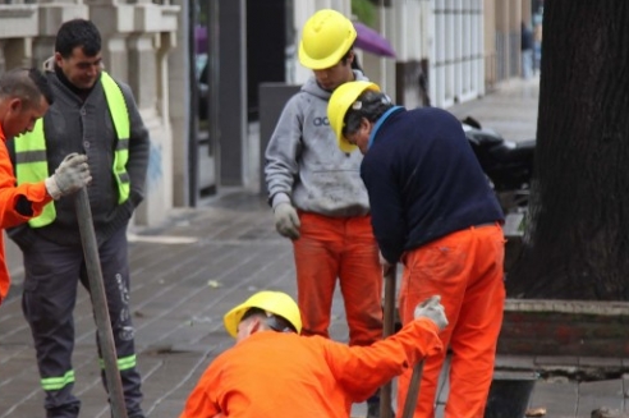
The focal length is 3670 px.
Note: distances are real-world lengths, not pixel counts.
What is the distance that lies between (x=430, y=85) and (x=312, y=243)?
6243cm

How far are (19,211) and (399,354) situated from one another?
56.6 inches

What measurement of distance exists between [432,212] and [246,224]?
2079 centimetres

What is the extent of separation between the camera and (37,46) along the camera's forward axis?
2973 centimetres

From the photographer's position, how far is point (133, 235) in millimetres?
33541

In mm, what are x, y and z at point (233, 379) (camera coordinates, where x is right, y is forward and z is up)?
(-278, 12588, -583)

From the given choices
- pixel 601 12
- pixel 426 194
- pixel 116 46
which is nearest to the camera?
pixel 426 194

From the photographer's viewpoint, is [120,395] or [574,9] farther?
[574,9]

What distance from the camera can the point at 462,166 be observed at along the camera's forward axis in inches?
596

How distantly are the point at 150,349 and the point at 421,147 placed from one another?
21.5ft

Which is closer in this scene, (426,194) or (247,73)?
(426,194)

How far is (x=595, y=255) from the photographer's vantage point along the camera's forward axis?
2113 cm

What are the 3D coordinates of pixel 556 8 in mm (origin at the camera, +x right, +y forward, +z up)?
(1423, 21572, 1179)

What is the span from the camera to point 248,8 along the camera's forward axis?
46946 millimetres

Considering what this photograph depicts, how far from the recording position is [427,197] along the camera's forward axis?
592 inches

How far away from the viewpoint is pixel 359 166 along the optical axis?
52.9 feet

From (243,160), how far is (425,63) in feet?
106

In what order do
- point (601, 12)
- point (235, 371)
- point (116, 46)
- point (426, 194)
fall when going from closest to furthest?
point (235, 371) → point (426, 194) → point (601, 12) → point (116, 46)

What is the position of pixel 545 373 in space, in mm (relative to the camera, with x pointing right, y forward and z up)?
(1228, 19520, -877)

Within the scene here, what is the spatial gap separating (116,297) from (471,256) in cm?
184

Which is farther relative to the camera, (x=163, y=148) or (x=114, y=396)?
(x=163, y=148)

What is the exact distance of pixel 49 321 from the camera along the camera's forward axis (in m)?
15.9

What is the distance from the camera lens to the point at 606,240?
21081mm
